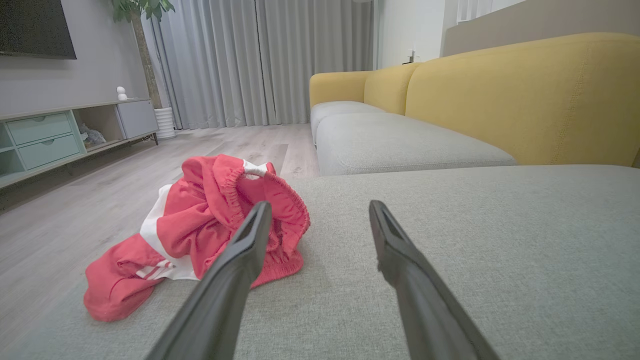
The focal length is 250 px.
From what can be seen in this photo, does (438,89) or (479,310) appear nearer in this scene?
(479,310)

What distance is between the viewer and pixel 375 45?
3.339m

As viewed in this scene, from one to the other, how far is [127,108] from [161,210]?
8.759ft

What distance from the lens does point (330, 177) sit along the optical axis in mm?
504

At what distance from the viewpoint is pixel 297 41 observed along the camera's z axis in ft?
11.139

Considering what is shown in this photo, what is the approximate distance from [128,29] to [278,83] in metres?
1.872

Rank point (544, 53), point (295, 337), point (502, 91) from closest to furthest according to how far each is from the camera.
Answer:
point (295, 337) → point (544, 53) → point (502, 91)

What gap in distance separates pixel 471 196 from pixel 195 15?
13.603ft

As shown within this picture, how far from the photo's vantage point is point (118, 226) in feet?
3.638

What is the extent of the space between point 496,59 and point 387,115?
63.6 centimetres

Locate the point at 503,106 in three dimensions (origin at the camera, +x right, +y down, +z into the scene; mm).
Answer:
(634, -294, 820)

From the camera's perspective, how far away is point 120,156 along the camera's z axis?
2.330m

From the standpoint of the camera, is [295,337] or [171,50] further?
[171,50]

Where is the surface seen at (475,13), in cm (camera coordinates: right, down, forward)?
(104.6, -120.2, 157.8)

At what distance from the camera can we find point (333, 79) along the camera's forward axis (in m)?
2.782

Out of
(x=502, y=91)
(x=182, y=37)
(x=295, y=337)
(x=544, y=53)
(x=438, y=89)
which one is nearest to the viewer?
(x=295, y=337)

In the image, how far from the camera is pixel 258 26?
3282mm

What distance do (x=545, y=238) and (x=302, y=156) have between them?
1860 millimetres

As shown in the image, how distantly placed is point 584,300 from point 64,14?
127.36 inches

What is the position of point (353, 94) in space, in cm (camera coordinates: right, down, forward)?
(38.5, -112.5, 281.6)

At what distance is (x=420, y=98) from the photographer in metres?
1.456

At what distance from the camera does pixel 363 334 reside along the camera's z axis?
0.618 ft

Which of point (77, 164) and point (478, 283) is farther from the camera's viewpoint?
point (77, 164)
